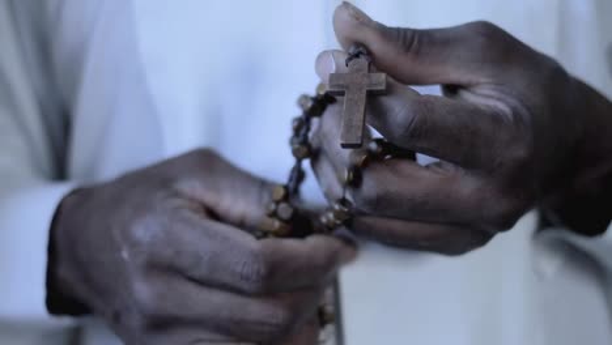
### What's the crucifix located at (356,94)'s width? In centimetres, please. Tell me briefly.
It measures about 2.4 cm.

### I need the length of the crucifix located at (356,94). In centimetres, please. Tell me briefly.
Best guess, 4.4 cm.

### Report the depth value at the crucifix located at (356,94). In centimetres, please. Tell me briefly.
That's 44.4 cm.

